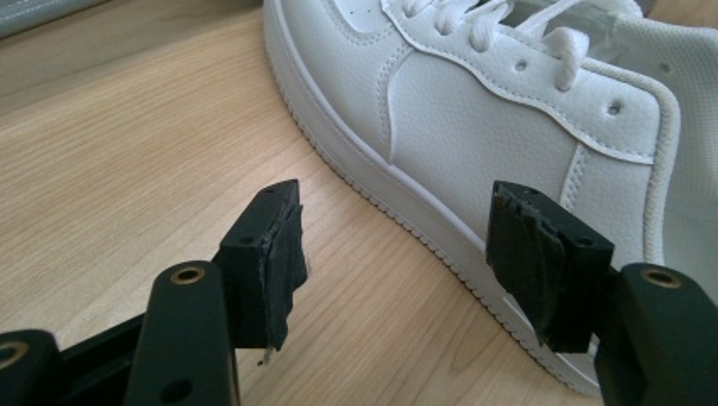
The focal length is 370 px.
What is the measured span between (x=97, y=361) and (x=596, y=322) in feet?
0.303

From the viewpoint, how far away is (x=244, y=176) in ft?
0.557

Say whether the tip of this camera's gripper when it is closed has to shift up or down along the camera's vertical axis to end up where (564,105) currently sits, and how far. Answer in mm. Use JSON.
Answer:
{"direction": "up", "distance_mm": 33}

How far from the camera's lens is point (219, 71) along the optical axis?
189 mm

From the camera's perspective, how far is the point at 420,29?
0.140 m

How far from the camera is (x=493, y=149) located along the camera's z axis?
0.132 m

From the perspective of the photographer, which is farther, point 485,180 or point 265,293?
point 485,180

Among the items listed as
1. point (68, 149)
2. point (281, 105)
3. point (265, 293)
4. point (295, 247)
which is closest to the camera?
point (265, 293)

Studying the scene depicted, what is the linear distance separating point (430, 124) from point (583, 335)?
0.298 feet

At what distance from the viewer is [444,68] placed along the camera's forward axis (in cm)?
13.7

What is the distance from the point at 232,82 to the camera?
0.619ft

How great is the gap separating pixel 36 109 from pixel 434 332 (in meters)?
0.199

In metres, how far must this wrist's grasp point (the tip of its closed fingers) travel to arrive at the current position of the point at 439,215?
0.050

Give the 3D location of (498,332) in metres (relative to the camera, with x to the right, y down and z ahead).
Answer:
(0.065, 0.061, 0.172)

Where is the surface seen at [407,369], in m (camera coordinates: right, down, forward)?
(0.020, 0.070, 0.154)

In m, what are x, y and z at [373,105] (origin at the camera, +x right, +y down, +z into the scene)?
(0.006, -0.040, 0.150)

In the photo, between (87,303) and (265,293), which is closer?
(265,293)

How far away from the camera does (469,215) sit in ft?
0.477

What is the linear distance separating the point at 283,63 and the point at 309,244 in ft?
0.290

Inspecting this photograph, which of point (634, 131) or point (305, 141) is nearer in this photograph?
point (634, 131)

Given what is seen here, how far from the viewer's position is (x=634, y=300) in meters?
0.062

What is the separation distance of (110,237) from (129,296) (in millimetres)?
26

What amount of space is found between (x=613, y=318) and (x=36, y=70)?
0.230 meters

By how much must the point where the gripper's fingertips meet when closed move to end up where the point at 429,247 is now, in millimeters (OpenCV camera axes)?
(24, 20, 66)

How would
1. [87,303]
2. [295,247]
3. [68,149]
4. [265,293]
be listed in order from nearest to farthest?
[265,293]
[295,247]
[87,303]
[68,149]

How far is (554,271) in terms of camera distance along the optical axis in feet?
0.244

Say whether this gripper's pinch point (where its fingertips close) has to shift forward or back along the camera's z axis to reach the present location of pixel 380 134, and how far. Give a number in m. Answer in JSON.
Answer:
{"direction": "forward", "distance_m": 0.040}
